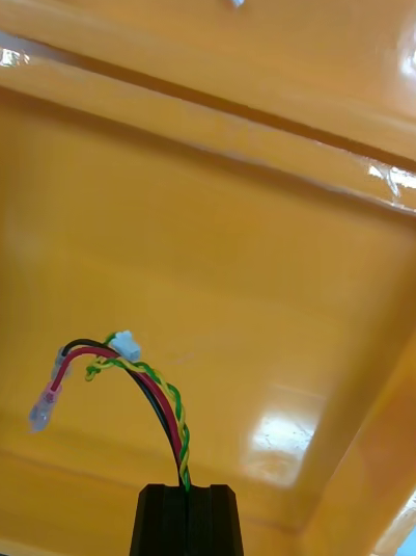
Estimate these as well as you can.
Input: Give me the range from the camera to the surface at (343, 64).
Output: About 22 cm
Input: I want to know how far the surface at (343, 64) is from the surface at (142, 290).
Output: About 17 cm
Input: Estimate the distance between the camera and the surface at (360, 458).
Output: About 30 cm
